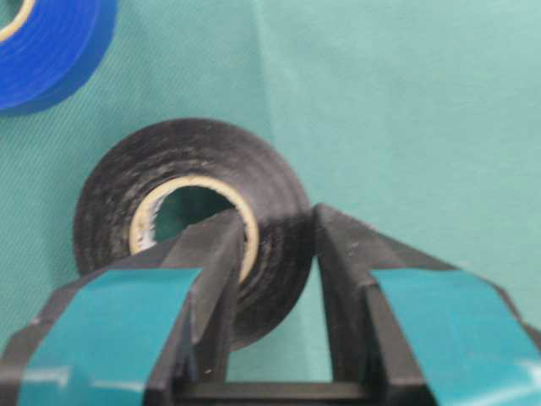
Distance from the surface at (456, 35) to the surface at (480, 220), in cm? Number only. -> 6.2
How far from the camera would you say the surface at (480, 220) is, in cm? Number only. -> 18.0
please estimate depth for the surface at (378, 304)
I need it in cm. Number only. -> 9.2
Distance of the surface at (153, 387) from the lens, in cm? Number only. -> 7.4
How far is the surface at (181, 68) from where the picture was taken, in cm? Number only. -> 17.5
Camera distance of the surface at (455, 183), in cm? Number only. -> 17.9
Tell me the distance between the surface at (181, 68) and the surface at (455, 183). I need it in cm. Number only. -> 9.8
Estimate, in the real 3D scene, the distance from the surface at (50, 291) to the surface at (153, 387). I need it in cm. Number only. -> 12.0
